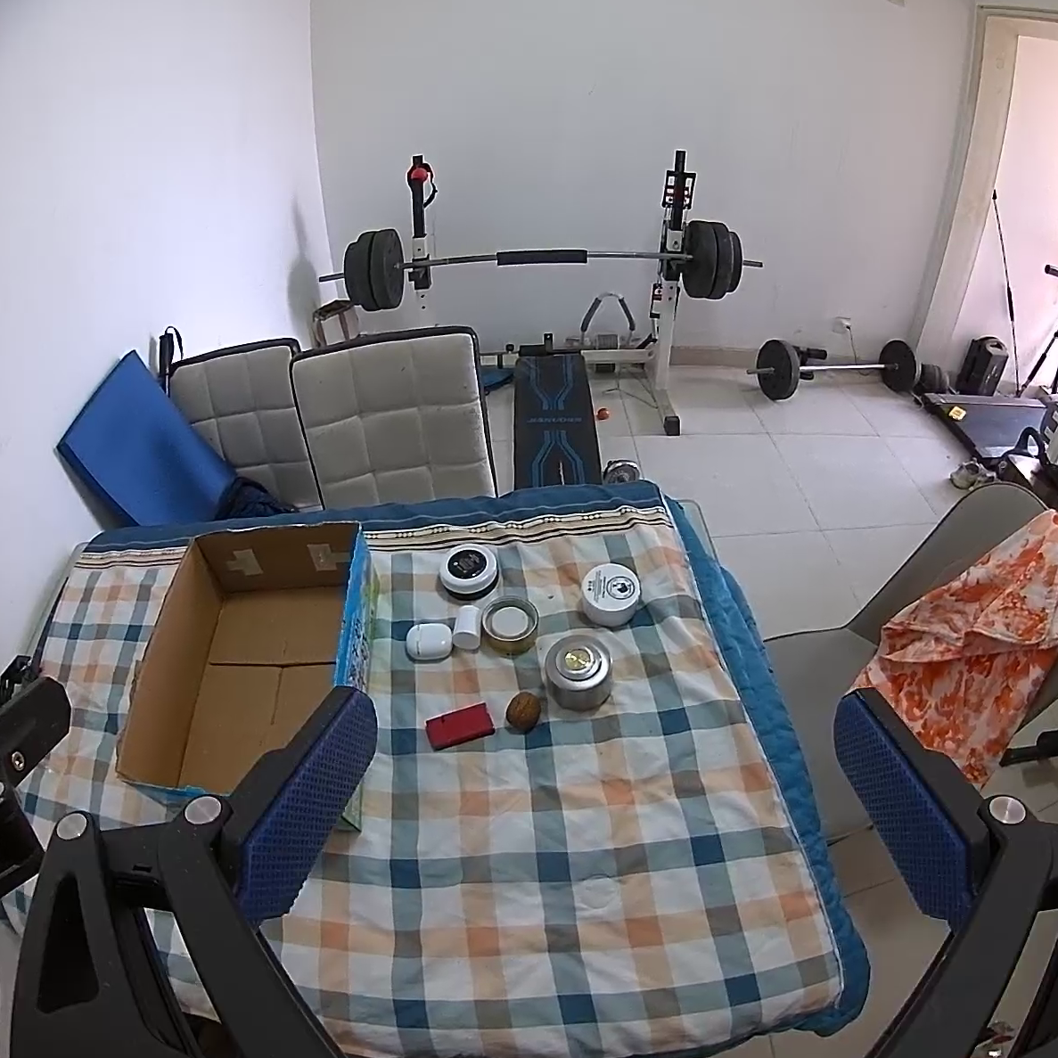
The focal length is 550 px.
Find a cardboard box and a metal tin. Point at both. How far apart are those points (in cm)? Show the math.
Cardboard box: at (240, 658), depth ≈ 58.3 cm
Metal tin: at (576, 666), depth ≈ 57.0 cm
Gap in the image plane ≈ 44.1 cm
Depth gap = 58.3 - 57.0 = 1.3 cm
Straight-line distance = sqrt(gap in the image plane^2 + depth gap^2) = sqrt(44.1^2 + 1.3^2) = 44.1 cm
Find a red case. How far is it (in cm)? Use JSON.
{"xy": [472, 722], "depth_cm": 55.6}
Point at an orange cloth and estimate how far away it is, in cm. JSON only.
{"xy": [963, 661], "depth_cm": 80.0}
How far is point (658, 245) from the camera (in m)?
2.28
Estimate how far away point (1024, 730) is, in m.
1.27
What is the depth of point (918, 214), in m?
2.17
